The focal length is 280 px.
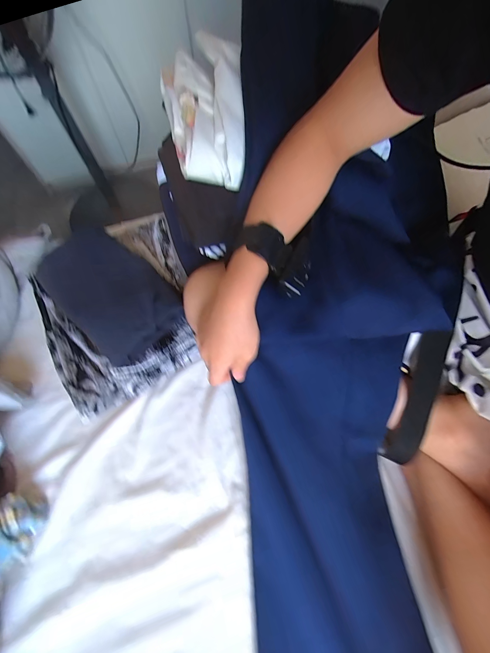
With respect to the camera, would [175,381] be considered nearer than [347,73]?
No

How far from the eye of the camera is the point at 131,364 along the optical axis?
16.38 inches

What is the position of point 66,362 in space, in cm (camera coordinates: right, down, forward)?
(-28.9, 5.8, 45.3)

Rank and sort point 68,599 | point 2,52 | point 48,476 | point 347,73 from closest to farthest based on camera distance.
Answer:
point 347,73, point 68,599, point 48,476, point 2,52

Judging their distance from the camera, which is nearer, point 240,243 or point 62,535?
point 240,243

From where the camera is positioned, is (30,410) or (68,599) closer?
(68,599)

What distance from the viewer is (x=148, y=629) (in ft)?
1.072

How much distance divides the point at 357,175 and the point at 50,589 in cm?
63.1

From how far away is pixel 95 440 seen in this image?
40.9cm

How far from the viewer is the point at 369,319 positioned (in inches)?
12.56

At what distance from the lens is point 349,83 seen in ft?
0.876

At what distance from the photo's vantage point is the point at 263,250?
0.304m

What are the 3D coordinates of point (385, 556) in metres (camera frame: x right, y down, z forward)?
(0.166, 0.272, 0.330)

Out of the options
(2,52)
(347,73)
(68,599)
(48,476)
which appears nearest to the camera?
(347,73)

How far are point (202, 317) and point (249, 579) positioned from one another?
33.3 centimetres

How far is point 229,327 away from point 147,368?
186 mm

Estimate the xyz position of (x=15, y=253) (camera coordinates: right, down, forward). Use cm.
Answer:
(-41.5, -13.2, 50.4)

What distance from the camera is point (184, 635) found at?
0.327 meters

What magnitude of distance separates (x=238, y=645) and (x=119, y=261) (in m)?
0.528

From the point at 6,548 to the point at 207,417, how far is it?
0.894 ft

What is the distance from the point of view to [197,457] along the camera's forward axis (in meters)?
0.403

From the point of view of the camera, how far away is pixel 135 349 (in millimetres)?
408

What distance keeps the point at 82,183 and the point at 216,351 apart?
123.7 cm
